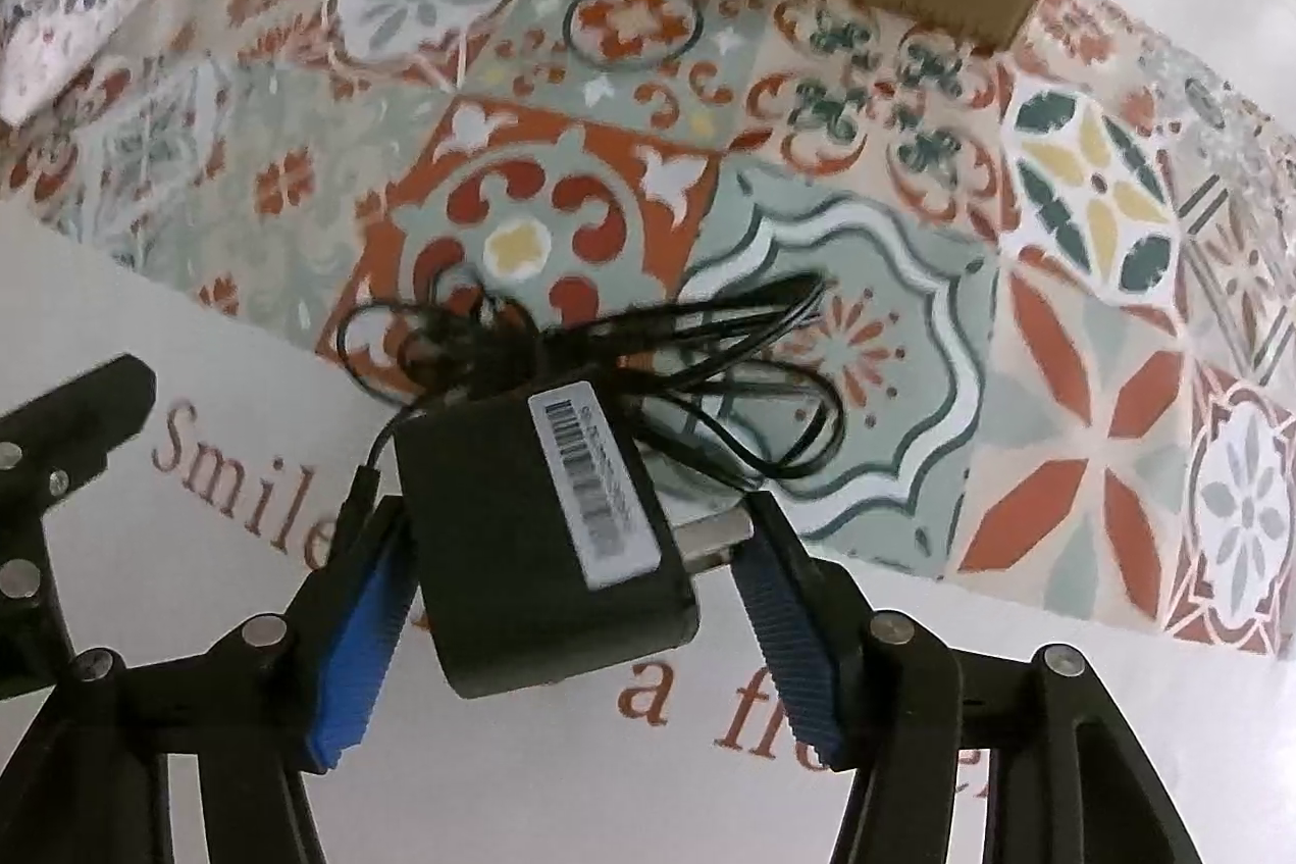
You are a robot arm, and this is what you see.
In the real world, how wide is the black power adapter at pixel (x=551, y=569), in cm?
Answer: 4.2 centimeters
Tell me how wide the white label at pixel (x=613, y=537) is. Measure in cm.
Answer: 1.2 centimeters
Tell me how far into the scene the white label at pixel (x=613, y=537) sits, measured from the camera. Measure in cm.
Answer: 9.9 centimeters
